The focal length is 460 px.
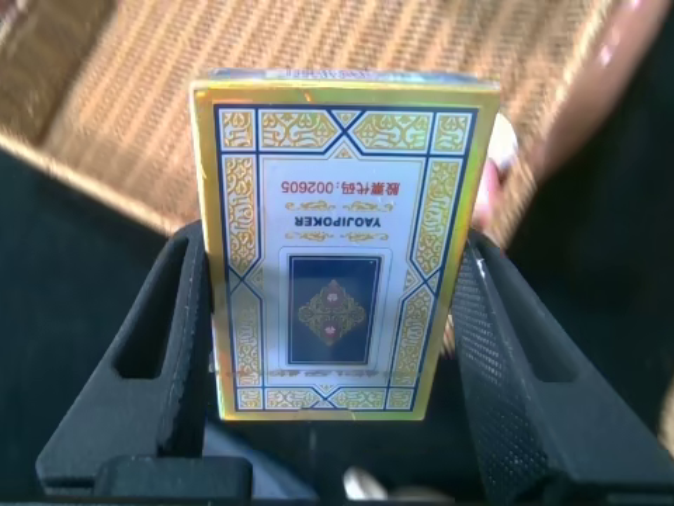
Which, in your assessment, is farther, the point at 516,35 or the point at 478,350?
the point at 516,35

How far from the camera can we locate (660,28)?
26.0 cm

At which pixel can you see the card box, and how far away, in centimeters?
[339,253], 11.9 centimeters

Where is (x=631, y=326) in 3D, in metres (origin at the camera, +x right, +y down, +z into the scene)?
(0.139, 0.035, 0.229)

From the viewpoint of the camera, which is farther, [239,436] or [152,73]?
[152,73]

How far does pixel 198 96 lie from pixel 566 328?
21.2 centimetres

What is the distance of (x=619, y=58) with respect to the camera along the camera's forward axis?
0.498ft

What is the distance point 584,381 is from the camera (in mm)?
91

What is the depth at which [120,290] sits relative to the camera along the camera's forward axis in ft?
1.045

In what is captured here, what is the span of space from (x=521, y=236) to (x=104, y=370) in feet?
0.737

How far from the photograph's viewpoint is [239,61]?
323 mm

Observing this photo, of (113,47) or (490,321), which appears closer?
(490,321)

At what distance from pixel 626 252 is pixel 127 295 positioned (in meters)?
0.305

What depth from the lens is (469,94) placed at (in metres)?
0.102

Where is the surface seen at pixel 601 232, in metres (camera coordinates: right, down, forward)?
(0.133, -0.010, 0.243)

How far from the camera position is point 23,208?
1.184 ft

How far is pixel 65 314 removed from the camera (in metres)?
0.323

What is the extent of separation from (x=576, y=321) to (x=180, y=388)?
21.2 cm
